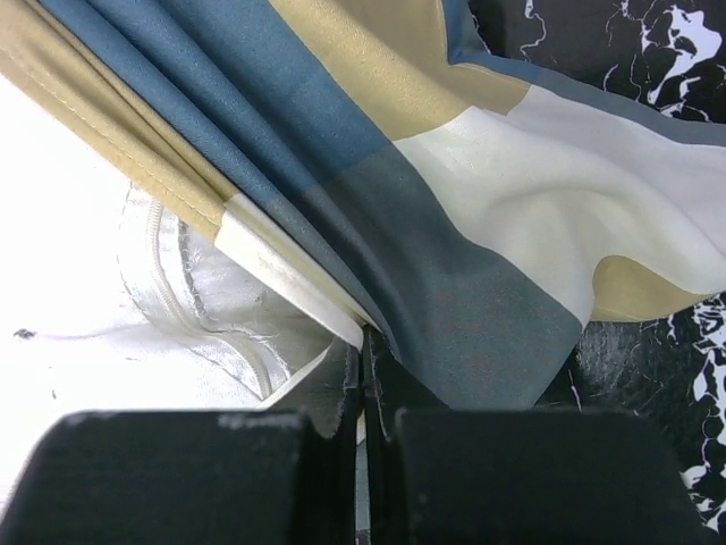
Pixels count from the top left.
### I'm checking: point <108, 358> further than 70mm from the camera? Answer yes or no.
yes

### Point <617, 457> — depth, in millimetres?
32mm

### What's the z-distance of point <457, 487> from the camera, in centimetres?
3.1cm

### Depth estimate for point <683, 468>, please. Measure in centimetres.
26.2cm

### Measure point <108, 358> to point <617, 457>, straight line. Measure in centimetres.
18.0cm

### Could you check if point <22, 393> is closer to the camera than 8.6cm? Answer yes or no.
no

